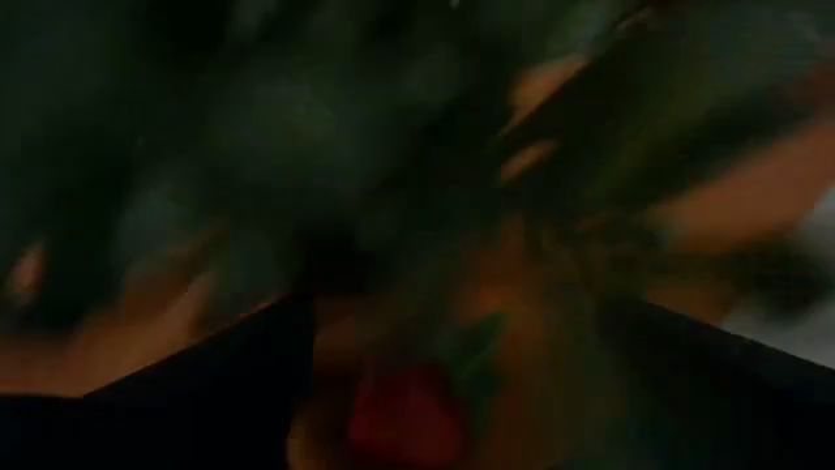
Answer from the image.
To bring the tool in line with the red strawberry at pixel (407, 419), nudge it left.
